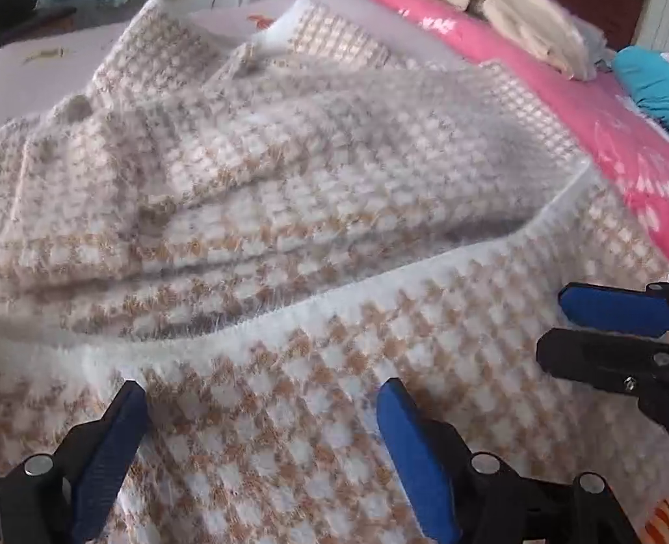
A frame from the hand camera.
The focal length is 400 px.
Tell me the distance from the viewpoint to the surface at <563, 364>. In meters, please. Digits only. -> 0.124
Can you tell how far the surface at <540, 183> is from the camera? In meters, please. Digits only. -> 0.223
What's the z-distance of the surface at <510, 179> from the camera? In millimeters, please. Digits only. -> 206
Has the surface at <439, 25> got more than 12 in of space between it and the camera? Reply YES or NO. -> YES
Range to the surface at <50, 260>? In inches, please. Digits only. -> 5.0
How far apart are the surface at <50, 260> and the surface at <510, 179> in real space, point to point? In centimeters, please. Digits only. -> 22.8
